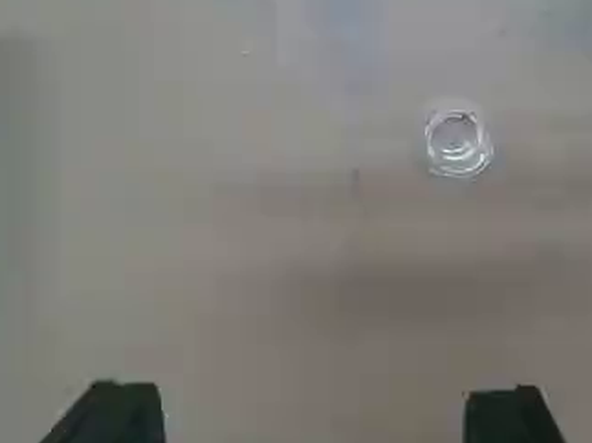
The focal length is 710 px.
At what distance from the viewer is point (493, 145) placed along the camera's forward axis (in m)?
0.547

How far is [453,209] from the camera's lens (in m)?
0.564

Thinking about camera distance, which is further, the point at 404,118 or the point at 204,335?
the point at 204,335

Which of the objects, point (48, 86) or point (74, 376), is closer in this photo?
point (48, 86)

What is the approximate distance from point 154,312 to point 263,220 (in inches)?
4.91

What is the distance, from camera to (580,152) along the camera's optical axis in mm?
539

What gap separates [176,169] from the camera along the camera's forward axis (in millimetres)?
590

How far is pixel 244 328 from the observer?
0.613 meters

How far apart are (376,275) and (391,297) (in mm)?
22

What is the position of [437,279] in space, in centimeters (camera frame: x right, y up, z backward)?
(11.7, -4.7, -57.9)

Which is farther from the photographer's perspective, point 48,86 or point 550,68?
point 48,86

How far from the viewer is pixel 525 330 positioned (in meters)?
0.578

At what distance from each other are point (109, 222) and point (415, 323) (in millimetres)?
268

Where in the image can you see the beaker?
(457, 143)

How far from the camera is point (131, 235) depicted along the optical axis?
0.609 m

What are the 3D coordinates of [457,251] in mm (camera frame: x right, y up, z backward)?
(132, -25, -571)

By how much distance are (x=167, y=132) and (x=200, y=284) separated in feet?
0.426

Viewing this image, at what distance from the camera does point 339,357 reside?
0.607 meters
